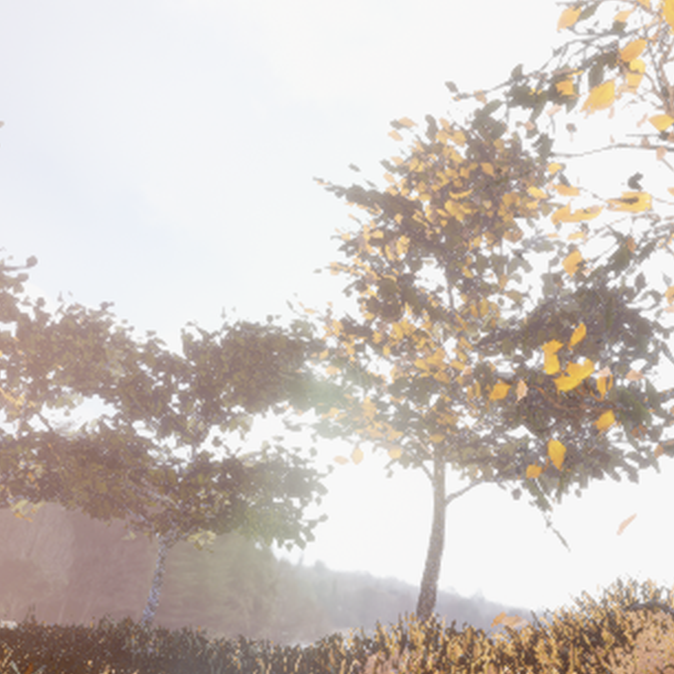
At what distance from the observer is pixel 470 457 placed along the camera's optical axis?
161 ft

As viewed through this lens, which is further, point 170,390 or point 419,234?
point 419,234

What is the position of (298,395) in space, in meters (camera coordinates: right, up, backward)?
(-2.14, -3.12, -37.05)

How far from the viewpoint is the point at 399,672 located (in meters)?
18.7

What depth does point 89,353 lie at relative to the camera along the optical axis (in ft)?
152

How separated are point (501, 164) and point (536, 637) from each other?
28165mm

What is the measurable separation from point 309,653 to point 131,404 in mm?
21539

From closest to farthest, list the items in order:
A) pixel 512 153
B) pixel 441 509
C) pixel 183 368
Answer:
pixel 183 368, pixel 441 509, pixel 512 153

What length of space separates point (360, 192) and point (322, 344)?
9814 millimetres

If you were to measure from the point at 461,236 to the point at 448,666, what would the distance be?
25.9 meters

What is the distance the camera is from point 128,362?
3932 centimetres

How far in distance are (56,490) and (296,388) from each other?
16991mm

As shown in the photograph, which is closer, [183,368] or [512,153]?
[183,368]

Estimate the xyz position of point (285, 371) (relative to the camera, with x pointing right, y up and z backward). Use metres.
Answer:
(-3.11, -2.02, -40.61)

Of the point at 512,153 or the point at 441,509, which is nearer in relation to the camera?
the point at 441,509

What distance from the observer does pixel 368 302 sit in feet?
152

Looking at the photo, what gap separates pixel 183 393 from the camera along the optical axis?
131ft

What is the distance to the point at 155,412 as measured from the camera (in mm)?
39919

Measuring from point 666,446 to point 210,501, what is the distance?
3163 cm

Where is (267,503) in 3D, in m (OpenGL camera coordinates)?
(-3.92, -9.18, -38.49)

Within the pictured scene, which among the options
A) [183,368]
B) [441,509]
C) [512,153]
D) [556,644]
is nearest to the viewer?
[556,644]

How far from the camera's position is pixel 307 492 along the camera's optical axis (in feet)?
134

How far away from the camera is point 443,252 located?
4570 centimetres
